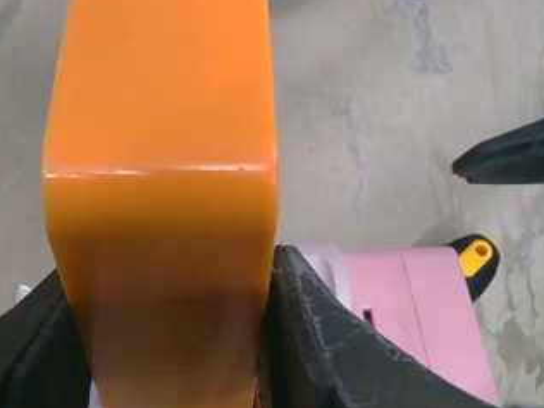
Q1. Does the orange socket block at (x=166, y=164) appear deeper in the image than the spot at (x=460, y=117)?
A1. No

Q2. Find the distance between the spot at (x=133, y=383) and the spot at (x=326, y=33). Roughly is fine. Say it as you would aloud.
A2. Two hundred seventy-six millimetres

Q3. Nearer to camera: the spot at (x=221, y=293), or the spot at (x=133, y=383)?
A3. The spot at (x=221, y=293)

